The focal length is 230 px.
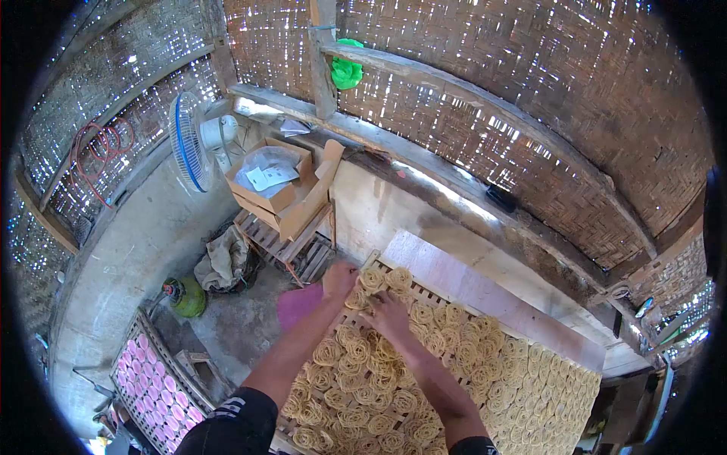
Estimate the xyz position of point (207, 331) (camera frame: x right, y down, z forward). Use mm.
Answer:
(-926, 629, 1034)

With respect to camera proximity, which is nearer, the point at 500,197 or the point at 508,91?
the point at 508,91

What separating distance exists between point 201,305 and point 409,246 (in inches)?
46.95

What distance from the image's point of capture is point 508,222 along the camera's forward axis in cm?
64.0

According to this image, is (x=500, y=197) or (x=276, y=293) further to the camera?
(x=276, y=293)

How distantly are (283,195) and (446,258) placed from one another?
1.915 ft

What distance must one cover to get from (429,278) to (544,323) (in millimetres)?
472

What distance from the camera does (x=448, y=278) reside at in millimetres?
665

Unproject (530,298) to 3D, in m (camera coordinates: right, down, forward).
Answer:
(0.659, 0.296, 0.715)

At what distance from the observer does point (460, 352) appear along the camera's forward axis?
1.687 ft

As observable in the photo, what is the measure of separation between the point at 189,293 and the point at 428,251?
1.295 m

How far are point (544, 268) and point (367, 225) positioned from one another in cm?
77.8

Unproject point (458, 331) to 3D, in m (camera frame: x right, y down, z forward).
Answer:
(0.253, 0.290, 0.548)

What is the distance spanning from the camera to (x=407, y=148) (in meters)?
0.715

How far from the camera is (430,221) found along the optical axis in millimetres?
793

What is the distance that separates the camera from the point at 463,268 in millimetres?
682

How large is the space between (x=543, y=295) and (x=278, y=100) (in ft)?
4.321

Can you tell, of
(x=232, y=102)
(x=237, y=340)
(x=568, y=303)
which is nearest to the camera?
(x=568, y=303)

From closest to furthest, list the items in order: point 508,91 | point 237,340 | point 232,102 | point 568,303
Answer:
1. point 508,91
2. point 568,303
3. point 232,102
4. point 237,340

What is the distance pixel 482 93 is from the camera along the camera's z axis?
0.444 m

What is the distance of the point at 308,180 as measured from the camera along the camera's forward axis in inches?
34.50

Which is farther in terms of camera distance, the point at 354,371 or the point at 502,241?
the point at 502,241

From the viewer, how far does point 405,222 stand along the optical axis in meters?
0.872
